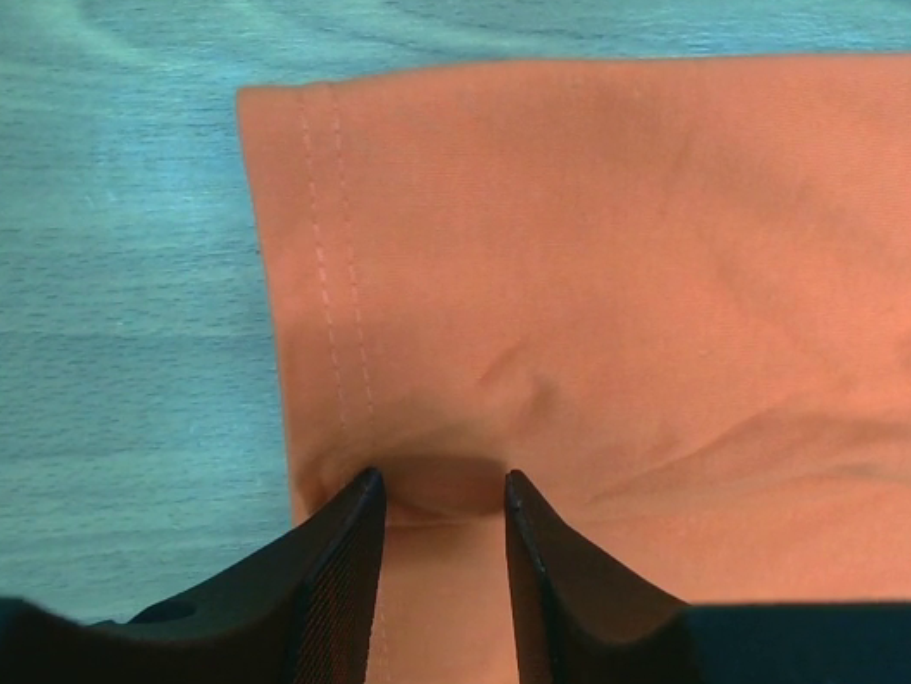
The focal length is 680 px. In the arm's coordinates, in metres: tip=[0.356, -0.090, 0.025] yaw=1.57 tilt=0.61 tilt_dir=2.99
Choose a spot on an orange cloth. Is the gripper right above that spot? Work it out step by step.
Orange cloth: at (703, 292)
Where the gripper would land: (437, 471)
Error right in the image ≈ 0.060 m
Error up in the image ≈ 0.041 m
Image right, in the arm's axes = (cos(yaw), sin(yaw)) = (cos(1.57), sin(1.57)) = (0.001, 1.000)
Image up, in the arm's axes = (-sin(yaw), cos(yaw)) = (-1.000, 0.001)
Move = error right * image right + error up * image up = 0.060 * (0.001, 1.000) + 0.041 * (-1.000, 0.001) = (-0.041, 0.060) m
New position = tip + move = (0.356, -0.090) + (-0.041, 0.060) = (0.315, -0.030) m
Length of the move = sqrt((-0.041)^2 + 0.060^2) = 0.073 m
Lined up (within 0.02 m)? 0.073 >= 0.02, so no
